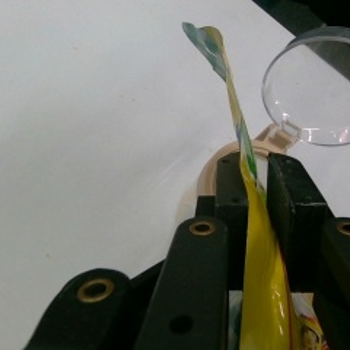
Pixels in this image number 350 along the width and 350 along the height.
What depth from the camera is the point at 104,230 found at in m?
0.28

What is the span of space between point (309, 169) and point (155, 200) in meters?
0.17

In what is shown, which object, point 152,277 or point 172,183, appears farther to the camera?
point 172,183

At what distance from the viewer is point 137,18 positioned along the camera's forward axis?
0.36 metres

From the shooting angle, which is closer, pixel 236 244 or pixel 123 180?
pixel 236 244

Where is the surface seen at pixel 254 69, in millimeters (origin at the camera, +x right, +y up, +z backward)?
(95, 126, -368)

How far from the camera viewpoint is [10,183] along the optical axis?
0.28m

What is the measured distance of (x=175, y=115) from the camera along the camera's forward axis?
327 millimetres

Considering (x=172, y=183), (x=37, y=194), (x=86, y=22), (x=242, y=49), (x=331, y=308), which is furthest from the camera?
(x=242, y=49)

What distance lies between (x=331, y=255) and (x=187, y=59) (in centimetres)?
32.4

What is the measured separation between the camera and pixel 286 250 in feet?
0.26

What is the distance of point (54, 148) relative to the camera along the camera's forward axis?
0.965 ft

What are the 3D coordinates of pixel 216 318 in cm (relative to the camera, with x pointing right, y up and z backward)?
(0.7, -2.3, -5.0)

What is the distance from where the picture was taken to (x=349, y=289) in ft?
0.19

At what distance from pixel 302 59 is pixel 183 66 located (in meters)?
0.19

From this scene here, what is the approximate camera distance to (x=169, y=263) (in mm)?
64

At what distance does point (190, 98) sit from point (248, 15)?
0.516 ft
